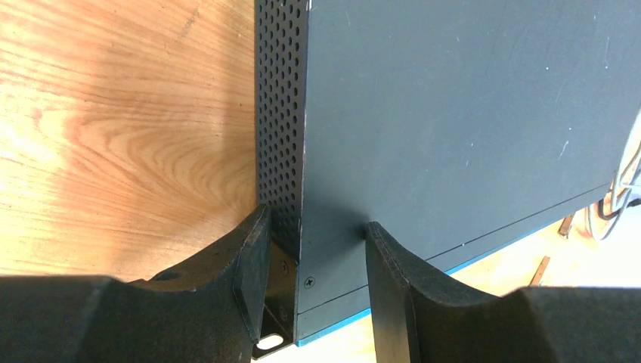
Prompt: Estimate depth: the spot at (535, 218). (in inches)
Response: Roughly 9.7 inches

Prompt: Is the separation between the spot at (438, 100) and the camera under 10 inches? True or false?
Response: True

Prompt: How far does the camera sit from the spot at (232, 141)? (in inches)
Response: Roughly 5.7 inches

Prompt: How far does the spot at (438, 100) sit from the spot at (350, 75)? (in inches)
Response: Roughly 2.0 inches

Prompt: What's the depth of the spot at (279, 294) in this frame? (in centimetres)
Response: Roughly 9.4 centimetres

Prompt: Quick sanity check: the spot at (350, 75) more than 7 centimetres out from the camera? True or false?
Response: True

